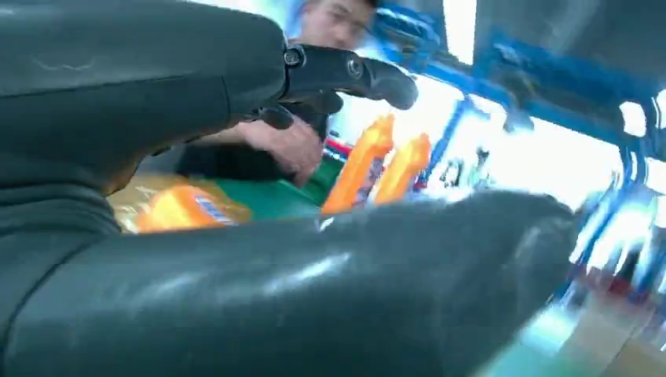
Where along the depth axis is the surface at (648, 351), counting from the camera, in inches?
Answer: 22.5 inches
What's the depth to the surface at (400, 184), in inches?
Answer: 24.3 inches
what depth is the surface at (364, 166) at
Report lengths in inches.
Answer: 24.8 inches
